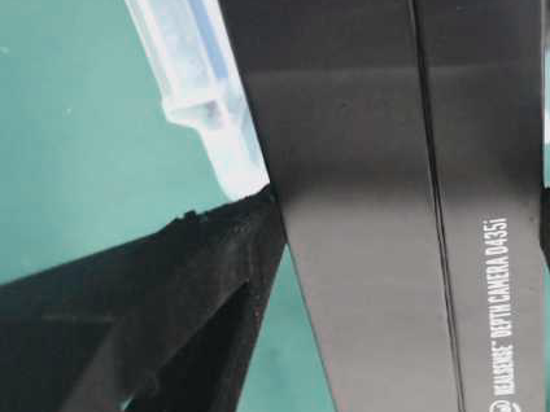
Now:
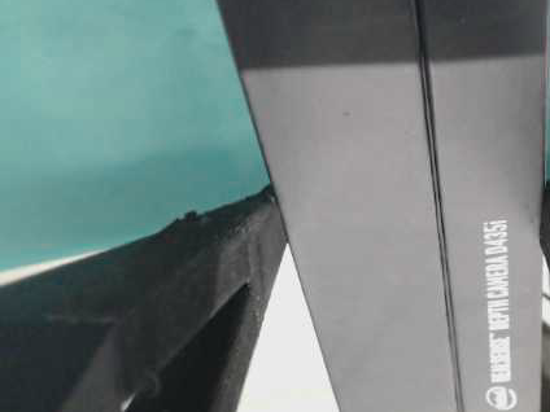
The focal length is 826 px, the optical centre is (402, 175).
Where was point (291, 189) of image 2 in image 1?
moved
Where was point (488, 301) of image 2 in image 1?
moved
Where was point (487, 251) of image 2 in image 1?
moved
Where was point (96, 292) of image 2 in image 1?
on the gripper
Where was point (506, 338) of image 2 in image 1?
moved
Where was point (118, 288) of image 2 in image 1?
on the gripper
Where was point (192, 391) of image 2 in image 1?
on the gripper
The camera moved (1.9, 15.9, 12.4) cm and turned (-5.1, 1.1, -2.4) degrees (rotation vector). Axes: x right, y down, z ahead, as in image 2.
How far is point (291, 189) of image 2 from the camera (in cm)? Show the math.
Match in image 1: it moved, so can't triangulate
Depth ≈ 15.3 cm
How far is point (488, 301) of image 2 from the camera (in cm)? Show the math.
Match in image 1: it moved, so can't triangulate
Depth ≈ 17.4 cm
